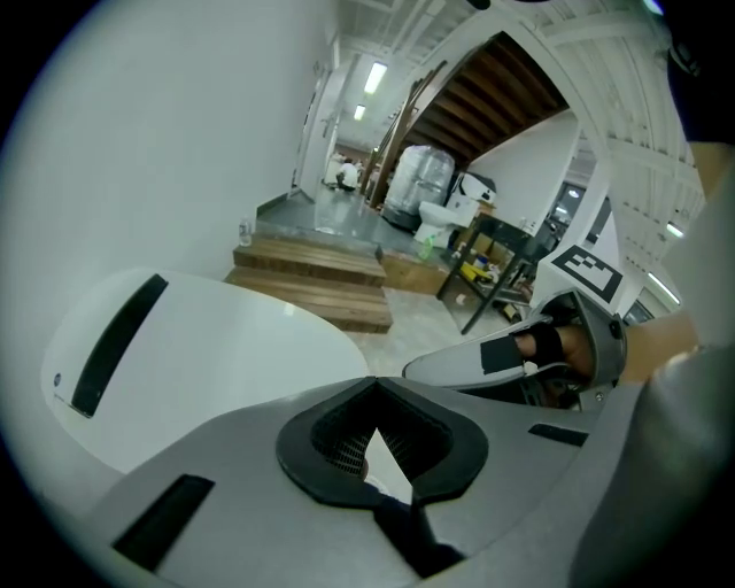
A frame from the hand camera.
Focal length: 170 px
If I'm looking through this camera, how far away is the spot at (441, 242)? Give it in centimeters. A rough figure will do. 198 cm
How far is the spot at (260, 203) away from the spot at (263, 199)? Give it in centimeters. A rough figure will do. 7 cm
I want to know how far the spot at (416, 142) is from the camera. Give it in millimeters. 2234 mm
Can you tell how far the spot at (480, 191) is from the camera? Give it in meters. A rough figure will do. 1.84 m
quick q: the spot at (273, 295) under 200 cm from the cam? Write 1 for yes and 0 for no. 1
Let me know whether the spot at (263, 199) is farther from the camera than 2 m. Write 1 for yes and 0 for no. 0
